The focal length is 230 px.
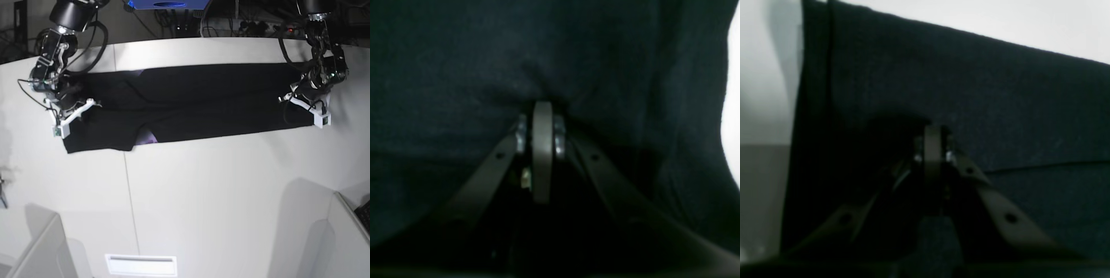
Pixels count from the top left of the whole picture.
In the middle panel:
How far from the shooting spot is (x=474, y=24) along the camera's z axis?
115mm

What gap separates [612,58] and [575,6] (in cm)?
3.1

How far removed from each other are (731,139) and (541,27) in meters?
0.105

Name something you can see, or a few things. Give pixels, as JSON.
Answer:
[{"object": "cloth", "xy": [542, 54]}]

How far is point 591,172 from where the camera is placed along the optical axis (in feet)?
0.249

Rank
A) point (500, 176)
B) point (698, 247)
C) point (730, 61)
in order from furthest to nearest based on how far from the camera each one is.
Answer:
point (730, 61)
point (500, 176)
point (698, 247)

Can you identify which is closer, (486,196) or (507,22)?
(486,196)

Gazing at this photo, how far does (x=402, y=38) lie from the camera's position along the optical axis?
0.115 metres

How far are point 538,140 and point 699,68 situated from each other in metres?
0.079

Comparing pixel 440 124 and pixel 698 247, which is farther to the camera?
pixel 440 124

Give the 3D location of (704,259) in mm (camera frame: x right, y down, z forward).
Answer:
(31, 25, 48)

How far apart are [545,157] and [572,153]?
1.2 cm

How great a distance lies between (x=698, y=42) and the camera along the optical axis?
10.5 cm

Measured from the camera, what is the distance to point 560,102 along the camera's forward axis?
11.6cm

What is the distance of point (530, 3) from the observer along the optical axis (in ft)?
0.371

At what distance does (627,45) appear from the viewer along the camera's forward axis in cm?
11.5

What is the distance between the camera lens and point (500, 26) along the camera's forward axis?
0.376 feet

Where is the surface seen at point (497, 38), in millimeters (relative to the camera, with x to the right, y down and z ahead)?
(-29, -50, 114)
